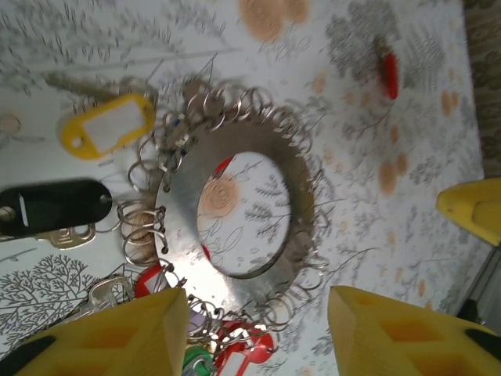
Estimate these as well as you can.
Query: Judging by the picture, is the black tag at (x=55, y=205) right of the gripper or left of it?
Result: left
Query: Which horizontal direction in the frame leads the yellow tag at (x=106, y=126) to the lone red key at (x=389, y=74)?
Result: right
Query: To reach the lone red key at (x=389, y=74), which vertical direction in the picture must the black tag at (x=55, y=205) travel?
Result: up
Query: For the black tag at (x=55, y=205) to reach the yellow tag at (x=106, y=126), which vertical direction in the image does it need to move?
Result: up
